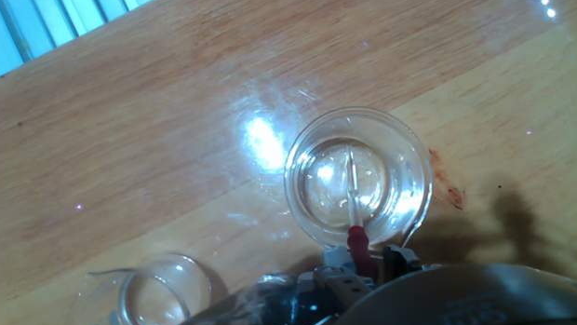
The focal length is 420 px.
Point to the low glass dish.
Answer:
(358,177)

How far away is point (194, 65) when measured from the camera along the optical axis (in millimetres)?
337

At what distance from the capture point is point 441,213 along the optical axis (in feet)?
1.068

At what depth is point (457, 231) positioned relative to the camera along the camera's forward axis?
0.324 meters

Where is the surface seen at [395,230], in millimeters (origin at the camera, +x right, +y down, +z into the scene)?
(81, 52, 320)

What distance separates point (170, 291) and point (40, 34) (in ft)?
0.755

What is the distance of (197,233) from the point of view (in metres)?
0.330

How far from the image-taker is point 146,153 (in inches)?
13.16

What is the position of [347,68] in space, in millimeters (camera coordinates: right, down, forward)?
(47, -74, 333)

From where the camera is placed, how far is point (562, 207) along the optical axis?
0.323m

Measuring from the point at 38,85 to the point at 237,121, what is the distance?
0.162m

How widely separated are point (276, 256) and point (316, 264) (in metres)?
0.032

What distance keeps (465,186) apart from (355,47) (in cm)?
13.9

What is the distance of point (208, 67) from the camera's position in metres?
0.336

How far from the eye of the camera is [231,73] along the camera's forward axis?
33.6cm
